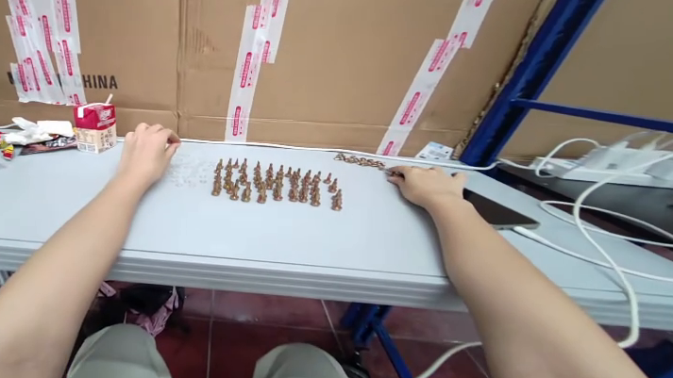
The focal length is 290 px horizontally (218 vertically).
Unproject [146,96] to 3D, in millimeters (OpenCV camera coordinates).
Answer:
(-341, -230, 465)

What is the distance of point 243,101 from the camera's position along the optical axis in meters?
0.533

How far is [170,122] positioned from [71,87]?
0.216 metres

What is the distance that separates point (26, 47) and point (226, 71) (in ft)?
1.237

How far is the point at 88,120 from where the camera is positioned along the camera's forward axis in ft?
1.145

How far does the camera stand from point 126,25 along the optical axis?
0.372 m

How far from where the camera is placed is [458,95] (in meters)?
0.672

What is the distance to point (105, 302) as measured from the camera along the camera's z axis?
85.9 centimetres

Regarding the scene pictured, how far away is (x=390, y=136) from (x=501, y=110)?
181 millimetres

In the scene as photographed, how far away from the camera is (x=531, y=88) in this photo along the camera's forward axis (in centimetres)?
68.3

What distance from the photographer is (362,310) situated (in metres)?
1.111

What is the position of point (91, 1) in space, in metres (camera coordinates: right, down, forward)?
(-0.370, -0.407, 0.325)

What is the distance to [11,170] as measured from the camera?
292 millimetres

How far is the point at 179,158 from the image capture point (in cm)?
44.2

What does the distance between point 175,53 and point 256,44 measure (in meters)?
0.148

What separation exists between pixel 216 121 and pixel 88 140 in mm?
248

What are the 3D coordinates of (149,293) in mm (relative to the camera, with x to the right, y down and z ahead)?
(-588, 477, 908)
